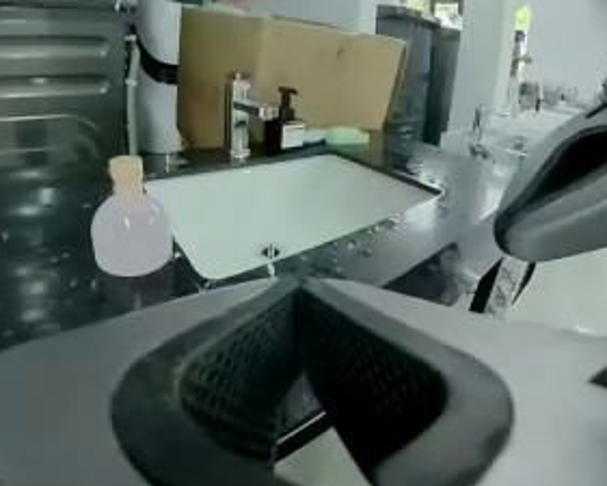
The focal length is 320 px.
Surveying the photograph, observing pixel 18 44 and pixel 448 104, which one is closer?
pixel 18 44

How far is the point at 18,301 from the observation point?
9.49 inches

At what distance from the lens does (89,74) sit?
62.5cm

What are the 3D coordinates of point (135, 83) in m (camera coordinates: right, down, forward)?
(-0.446, -0.386, 0.716)

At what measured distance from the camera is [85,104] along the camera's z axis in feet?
2.163

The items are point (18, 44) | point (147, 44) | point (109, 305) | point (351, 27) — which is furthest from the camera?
point (147, 44)

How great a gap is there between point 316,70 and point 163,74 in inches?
36.22

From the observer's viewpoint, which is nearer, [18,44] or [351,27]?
[18,44]

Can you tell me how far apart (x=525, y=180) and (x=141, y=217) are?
0.312m

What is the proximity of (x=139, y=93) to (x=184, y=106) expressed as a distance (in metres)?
0.517

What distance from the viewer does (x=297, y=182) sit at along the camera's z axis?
23.50 inches

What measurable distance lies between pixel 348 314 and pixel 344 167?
615mm

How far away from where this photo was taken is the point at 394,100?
0.939 meters

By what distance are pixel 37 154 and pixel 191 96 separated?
0.469 m

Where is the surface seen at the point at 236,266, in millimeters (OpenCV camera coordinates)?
(-69, 26, 350)

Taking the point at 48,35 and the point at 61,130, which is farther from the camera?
the point at 61,130

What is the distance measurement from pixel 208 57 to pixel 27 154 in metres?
0.529

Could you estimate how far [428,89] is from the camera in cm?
164.7

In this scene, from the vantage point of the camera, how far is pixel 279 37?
1.976 ft

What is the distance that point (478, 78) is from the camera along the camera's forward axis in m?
1.444

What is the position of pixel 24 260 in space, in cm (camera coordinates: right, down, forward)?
(-27.5, 3.8, 28.3)

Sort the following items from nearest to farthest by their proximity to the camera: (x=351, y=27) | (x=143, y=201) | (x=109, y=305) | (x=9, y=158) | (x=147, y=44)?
(x=109, y=305), (x=143, y=201), (x=9, y=158), (x=351, y=27), (x=147, y=44)

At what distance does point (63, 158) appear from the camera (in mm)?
698
